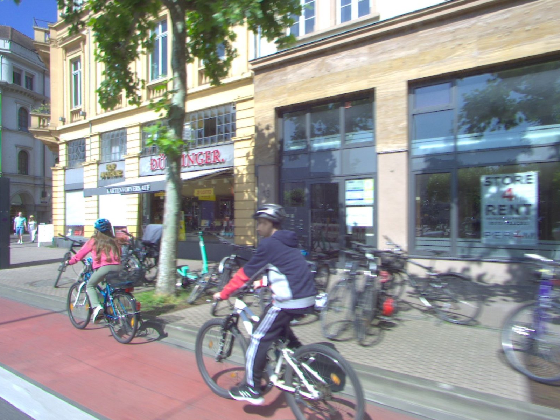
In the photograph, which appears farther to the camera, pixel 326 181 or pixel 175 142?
pixel 326 181

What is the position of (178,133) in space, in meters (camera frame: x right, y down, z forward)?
(-1.88, -1.35, 6.43)

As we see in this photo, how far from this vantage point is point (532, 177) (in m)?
7.03

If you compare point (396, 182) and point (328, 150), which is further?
point (328, 150)

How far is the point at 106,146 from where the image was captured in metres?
16.0

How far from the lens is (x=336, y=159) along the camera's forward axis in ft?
30.9

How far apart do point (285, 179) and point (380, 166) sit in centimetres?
292

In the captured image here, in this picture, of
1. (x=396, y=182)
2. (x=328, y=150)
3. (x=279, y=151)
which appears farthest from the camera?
(x=279, y=151)

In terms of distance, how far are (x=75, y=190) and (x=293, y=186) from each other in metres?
11.5

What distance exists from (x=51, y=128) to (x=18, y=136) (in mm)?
19994

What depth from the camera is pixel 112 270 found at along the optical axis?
4381mm

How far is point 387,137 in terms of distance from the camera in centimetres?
844

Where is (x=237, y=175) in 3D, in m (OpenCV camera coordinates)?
(-1.38, -1.09, 11.25)

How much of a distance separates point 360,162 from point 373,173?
1.50ft

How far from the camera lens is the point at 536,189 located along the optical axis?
7007 millimetres

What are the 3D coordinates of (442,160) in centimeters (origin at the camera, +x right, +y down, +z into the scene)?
(382, -111, 798)

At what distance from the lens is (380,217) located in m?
8.52

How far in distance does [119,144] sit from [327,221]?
1001cm

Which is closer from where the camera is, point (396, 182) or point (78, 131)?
point (396, 182)

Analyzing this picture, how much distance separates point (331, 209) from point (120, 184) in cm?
833

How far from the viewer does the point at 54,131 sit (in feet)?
58.1

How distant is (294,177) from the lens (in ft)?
33.3

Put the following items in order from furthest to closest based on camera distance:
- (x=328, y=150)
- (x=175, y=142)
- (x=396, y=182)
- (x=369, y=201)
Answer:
(x=328, y=150) → (x=369, y=201) → (x=396, y=182) → (x=175, y=142)
